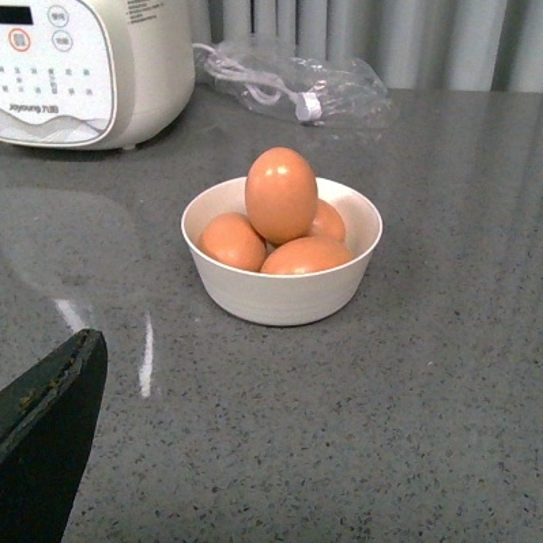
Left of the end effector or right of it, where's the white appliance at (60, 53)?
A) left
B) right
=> A
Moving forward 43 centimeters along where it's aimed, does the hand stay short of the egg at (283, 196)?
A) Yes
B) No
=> B
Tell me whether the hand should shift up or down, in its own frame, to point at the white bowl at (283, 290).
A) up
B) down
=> B
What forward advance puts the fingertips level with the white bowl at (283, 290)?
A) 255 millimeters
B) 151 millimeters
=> B
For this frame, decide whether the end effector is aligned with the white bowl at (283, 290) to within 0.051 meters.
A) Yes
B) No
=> B
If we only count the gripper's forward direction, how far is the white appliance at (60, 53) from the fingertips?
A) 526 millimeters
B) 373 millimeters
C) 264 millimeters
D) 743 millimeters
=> B
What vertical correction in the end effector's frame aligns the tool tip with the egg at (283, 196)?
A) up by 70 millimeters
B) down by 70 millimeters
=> B
